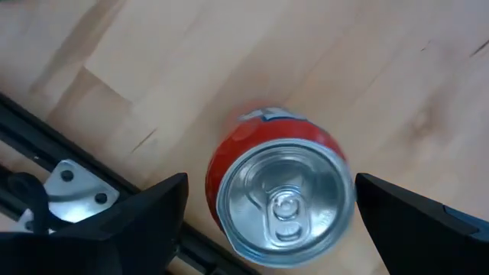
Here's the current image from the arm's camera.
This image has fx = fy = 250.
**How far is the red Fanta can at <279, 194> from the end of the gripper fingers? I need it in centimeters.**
0.7 centimeters

